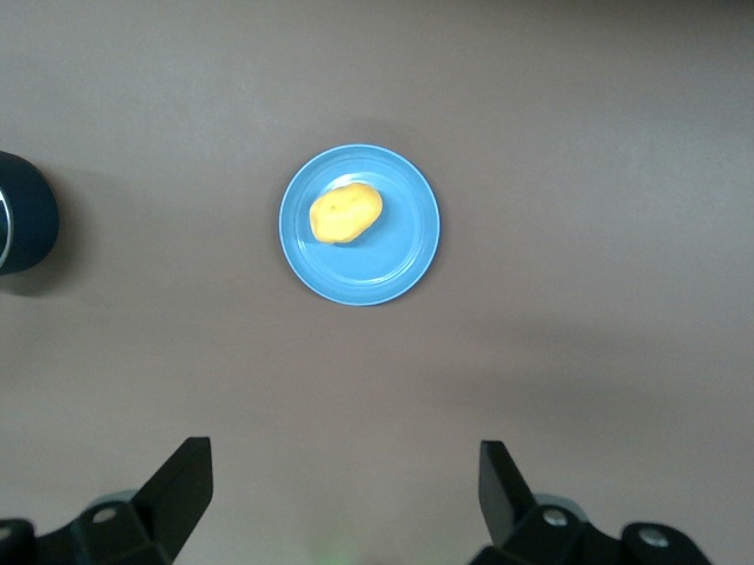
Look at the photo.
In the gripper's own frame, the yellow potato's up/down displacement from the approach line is 4 in up.
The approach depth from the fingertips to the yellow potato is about 15 in.
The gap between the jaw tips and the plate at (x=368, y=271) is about 17 in.
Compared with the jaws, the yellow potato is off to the left.
